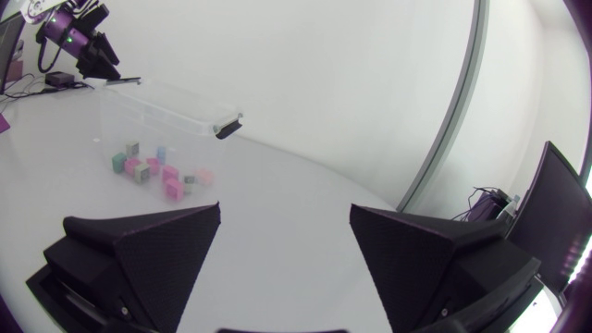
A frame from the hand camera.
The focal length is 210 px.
How far off is the container at (176, 116) from the surface at (349, 53) (cm)? Round it. Write numbers in words.
sixty-five centimetres
How far off is the surface at (300, 191) from the surface at (437, 233) (cm)? Round it. Write numbers in words.
fifty-three centimetres
How far off is the surface at (197, 179) from the surface at (399, 102) (cm)? Round it. Write numbers in words.
seventy-seven centimetres
How far off is the surface at (369, 326) from the surface at (330, 137) (cm)? Round it. Write numbers in words.
sixty-six centimetres
How far does the camera sit from the container at (176, 116) (cm)? Round it. Write numbers in words.
twenty-five centimetres
